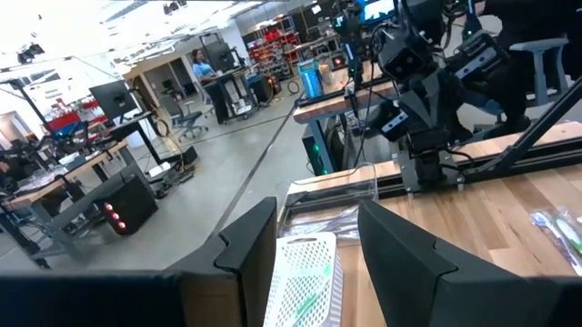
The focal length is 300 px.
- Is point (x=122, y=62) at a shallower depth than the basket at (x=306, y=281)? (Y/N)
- N
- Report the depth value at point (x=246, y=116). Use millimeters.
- 6072 mm
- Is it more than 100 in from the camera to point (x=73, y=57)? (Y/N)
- Y
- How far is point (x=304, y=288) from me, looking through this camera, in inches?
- 21.9 in
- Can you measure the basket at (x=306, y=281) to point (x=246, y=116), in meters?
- 5.721 m
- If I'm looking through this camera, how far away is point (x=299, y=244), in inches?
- 22.6 in
